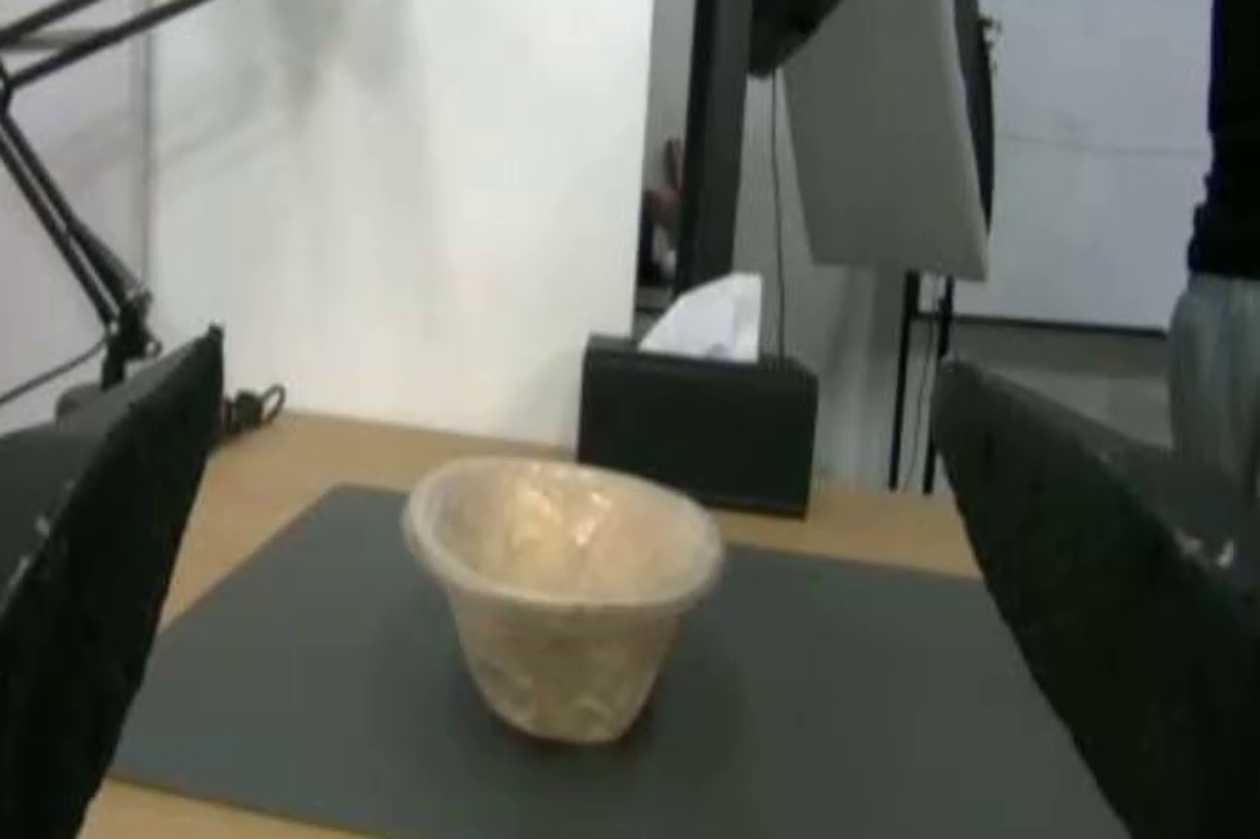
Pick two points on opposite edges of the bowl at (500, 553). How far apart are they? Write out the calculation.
Actual span: about 13.4 cm
Edge pixels: (409, 501), (667, 650)
Span in the image = sqrt((667 - 409)^2 + (650 - 501)^2) = 298 px
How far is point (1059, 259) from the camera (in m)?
2.734
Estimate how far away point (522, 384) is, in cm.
96.8
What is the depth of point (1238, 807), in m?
0.086
